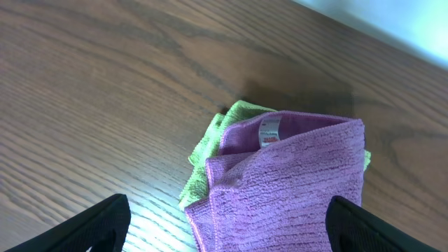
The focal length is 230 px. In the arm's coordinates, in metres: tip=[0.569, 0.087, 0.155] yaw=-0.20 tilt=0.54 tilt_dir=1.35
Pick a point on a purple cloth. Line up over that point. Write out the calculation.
Purple cloth: at (276, 183)
Spot straight below the gripper: (222, 178)
Offset right in the image ≈ 0.043 m
Offset up in the image ≈ -0.005 m
Image right, in the arm's axes = (cos(yaw), sin(yaw)) = (cos(-0.20), sin(-0.20)) = (0.980, -0.199)
Image up, in the arm's axes = (-sin(yaw), cos(yaw)) = (0.199, 0.980)
Move = offset right × image right + offset up × image up = 0.043 × (0.980, -0.199) + (-0.005) × (0.199, 0.980) = (0.041, -0.013) m
Goal = tip + move = (0.569, 0.087) + (0.041, -0.013) = (0.610, 0.074) m
Length of the move = √(0.041² + (-0.013)²) = 0.043 m
Lined up already (within 0.02 m)? 0.043 ≥ 0.02, so no
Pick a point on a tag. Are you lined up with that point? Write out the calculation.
Tag: at (268, 129)
Spot straight below the gripper: (222, 178)
Offset right in the image ≈ 0.046 m
Offset up in the image ≈ 0.041 m
Image right, in the arm's axes = (cos(yaw), sin(yaw)) = (cos(-0.20), sin(-0.20)) = (0.980, -0.199)
Image up, in the arm's axes = (-sin(yaw), cos(yaw)) = (0.199, 0.980)
Move = offset right × image right + offset up × image up = 0.046 × (0.980, -0.199) + 0.041 × (0.199, 0.980) = (0.053, 0.031) m
Goal = tip + move = (0.569, 0.087) + (0.053, 0.031) = (0.622, 0.118) m
Length of the move = √(0.053² + 0.031²) = 0.061 m
Lined up (within 0.02 m)? 0.061 ≥ 0.02, so no
